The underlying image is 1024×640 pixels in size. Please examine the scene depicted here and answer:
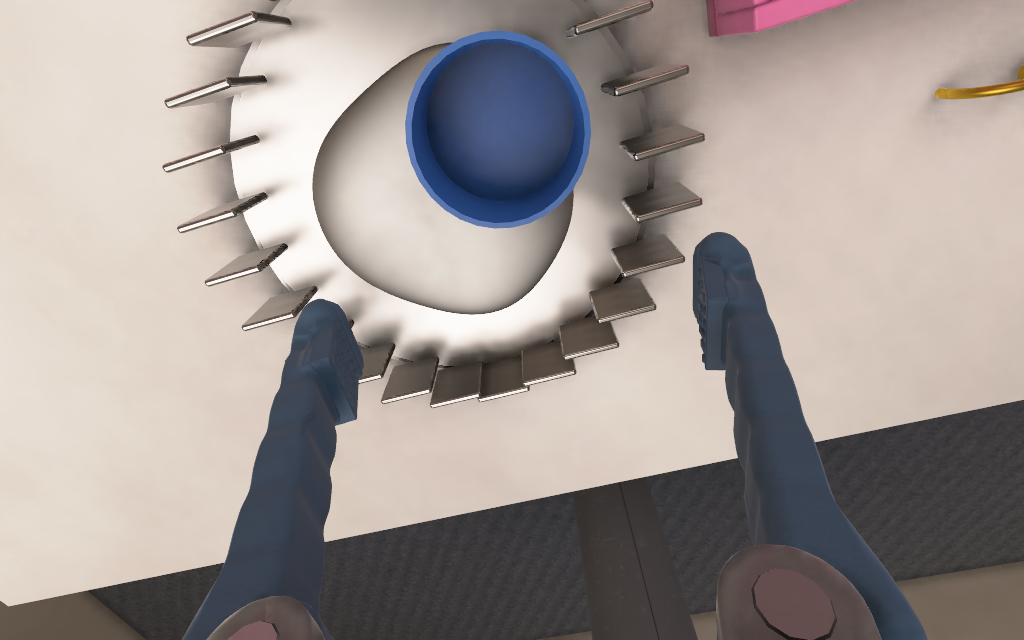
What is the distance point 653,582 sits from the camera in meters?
0.698

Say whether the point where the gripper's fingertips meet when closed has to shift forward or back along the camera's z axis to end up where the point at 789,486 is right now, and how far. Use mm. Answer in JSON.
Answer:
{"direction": "back", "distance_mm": 97}

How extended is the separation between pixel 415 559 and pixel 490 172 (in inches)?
66.13

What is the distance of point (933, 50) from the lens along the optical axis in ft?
0.927

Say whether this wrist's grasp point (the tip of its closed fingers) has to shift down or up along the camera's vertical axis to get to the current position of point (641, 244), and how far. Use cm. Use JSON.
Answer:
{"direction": "up", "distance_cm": 4.6}

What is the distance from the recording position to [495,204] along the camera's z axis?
0.926 ft

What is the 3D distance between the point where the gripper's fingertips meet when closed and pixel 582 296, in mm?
183

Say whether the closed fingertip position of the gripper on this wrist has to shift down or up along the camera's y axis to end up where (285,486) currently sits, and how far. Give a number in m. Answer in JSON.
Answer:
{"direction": "down", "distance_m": 0.042}

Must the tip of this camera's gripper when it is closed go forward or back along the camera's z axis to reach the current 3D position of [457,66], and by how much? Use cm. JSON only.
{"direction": "forward", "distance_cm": 7.9}

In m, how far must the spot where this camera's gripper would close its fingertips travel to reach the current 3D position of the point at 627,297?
0.169

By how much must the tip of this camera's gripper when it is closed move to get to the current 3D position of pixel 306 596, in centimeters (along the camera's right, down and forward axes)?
(-4.2, 5.9, -8.5)

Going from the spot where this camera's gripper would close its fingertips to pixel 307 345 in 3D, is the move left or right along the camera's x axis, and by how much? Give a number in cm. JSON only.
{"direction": "left", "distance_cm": 6.9}

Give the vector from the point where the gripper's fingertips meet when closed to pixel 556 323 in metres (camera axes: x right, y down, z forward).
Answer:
(0.032, 0.009, 0.187)

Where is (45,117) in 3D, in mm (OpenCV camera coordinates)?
(-296, -128, 301)

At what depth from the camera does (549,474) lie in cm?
45.2

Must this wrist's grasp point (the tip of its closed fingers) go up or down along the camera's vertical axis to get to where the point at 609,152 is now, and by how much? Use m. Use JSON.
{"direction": "up", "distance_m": 0.101}

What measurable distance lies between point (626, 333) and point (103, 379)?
436 mm

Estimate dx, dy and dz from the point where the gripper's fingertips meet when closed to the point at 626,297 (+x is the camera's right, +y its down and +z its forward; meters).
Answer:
(0.077, -0.010, 0.150)

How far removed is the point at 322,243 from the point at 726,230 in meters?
0.285

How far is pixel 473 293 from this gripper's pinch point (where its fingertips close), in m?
0.156
